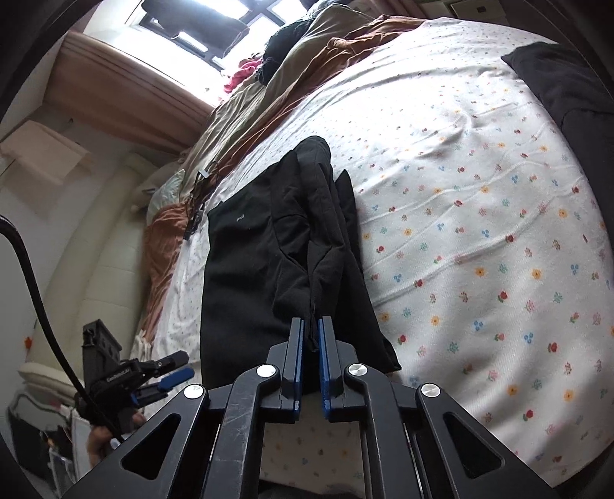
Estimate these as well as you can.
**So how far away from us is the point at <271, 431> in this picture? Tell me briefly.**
In camera coordinates, the point at <271, 431> has a depth of 19.2cm.

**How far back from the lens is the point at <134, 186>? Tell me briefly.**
From the viewpoint of this photo, the point at <134, 186> is 130.8cm away.

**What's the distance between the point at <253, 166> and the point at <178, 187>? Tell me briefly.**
The distance of the point at <253, 166> from the point at <178, 187> is about 70.0cm.

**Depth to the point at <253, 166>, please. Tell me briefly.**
The range from the camera to the point at <253, 166> is 62.5cm.

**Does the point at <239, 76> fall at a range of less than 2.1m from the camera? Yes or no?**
Yes

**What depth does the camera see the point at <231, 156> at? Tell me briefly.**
From where the picture was taken, the point at <231, 156> is about 81.1cm away.

